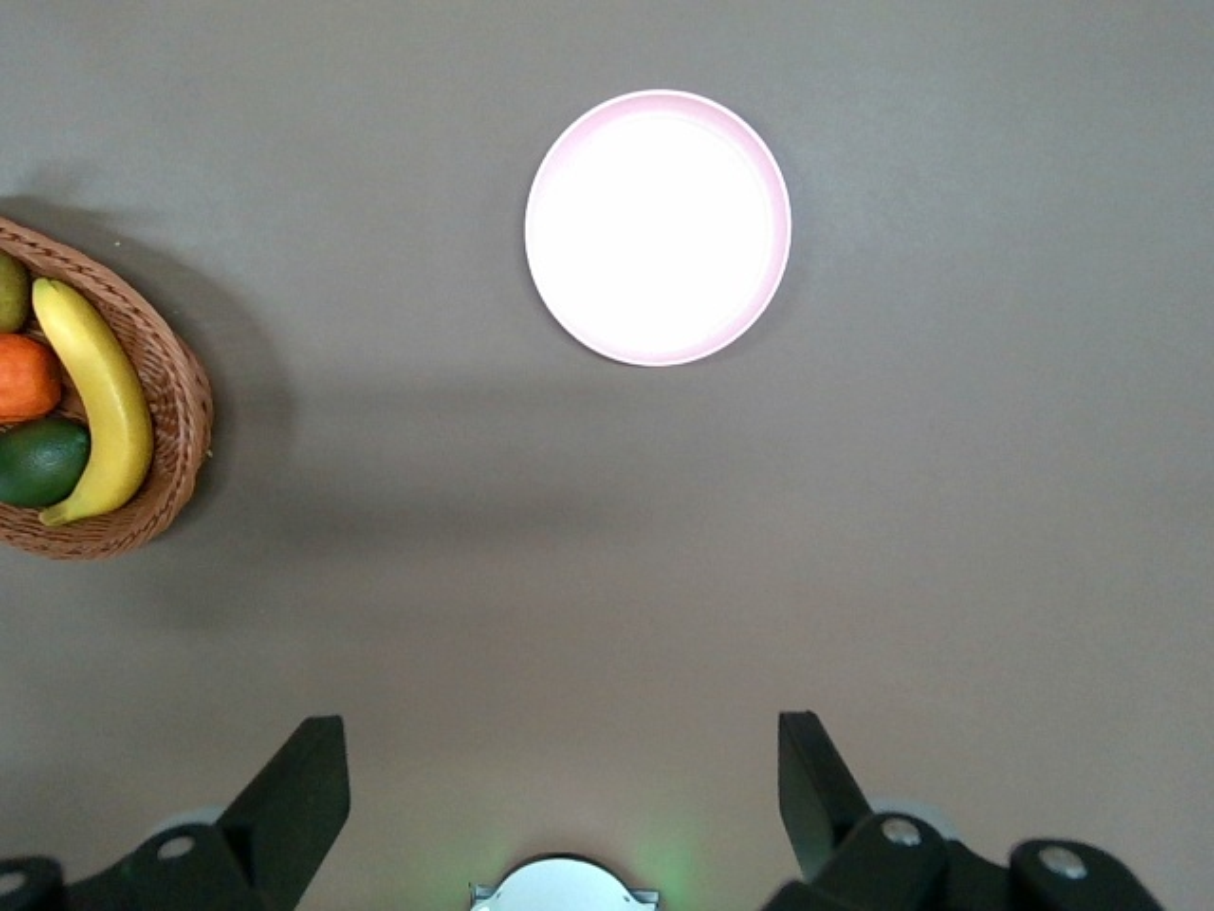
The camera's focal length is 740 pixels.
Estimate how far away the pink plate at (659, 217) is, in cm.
53.4
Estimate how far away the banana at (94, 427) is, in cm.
58.2
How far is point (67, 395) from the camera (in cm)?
59.8
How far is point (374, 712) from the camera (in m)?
0.674
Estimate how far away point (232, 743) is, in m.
0.689
